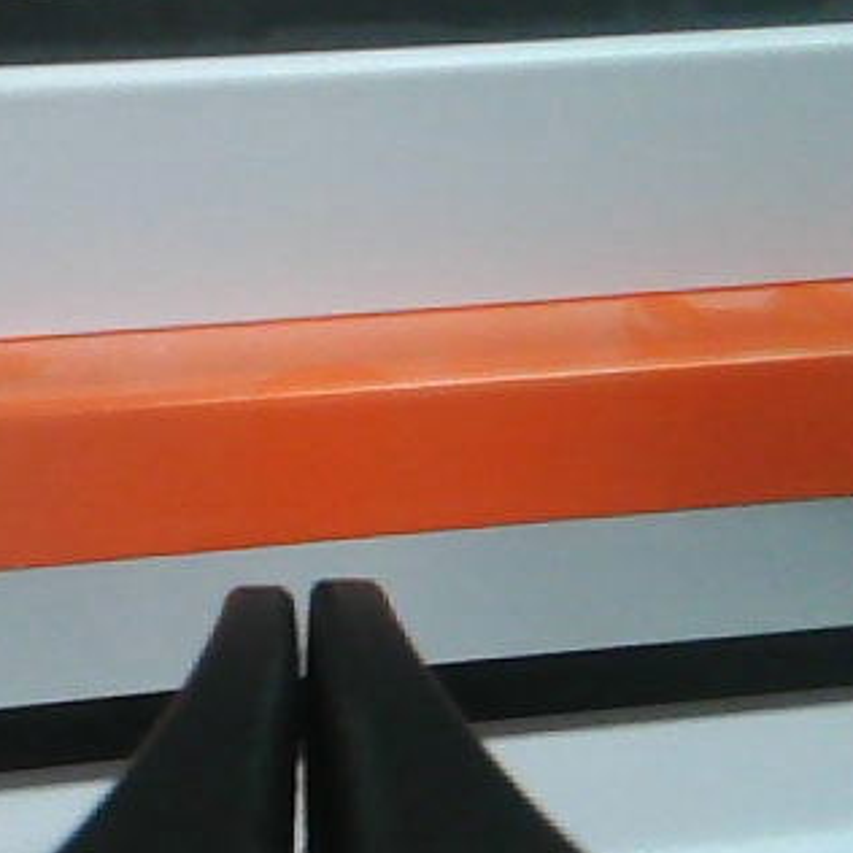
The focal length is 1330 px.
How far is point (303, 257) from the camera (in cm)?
18.2
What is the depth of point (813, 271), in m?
0.193
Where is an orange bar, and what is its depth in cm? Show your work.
Pixel: (333, 427)
Edge pixels: (322, 319), (339, 537)
Span in the image = √((339 − 322)² + (537 − 319)²) = 219 px
Real span ≈ 3.0 cm
Distance = focal length × real span / span in the image = 1330 × 3.0 / 219 = 18.2 cm
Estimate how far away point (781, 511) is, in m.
0.199
